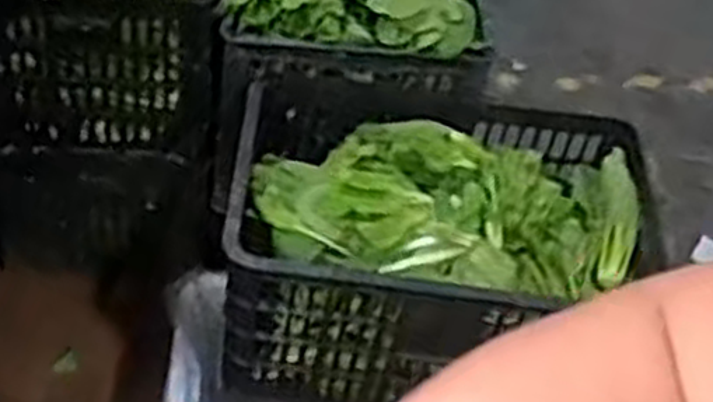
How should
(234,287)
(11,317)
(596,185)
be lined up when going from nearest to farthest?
(234,287), (596,185), (11,317)

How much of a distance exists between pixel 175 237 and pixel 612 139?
2.080 ft

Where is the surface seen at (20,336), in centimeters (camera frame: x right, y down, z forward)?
(-49.7, 20.1, 148.5)

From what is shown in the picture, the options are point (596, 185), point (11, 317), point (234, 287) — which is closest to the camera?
point (234, 287)

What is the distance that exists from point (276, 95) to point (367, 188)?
217mm

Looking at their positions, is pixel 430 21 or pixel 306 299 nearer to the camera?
pixel 306 299

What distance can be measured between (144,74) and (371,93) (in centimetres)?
29.6

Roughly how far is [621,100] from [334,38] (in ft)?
3.639

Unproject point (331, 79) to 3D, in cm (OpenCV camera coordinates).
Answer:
(-3.4, -15.7, 136.1)

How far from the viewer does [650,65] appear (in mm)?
2324

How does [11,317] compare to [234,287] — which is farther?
[11,317]

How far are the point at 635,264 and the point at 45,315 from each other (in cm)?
83.3

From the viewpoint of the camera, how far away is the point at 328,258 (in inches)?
47.61

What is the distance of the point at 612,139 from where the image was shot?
136.0 centimetres

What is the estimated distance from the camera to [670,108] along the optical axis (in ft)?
7.425

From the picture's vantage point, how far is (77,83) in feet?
4.423

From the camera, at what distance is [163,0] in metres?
1.282

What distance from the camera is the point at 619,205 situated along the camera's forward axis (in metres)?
1.279

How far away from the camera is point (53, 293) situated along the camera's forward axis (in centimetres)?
154.0

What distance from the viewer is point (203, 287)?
4.643ft

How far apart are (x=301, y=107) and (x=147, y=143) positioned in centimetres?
22.8

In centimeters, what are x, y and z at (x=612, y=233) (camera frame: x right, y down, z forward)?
(29.5, 3.9, 127.8)

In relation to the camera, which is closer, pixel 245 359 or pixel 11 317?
pixel 245 359
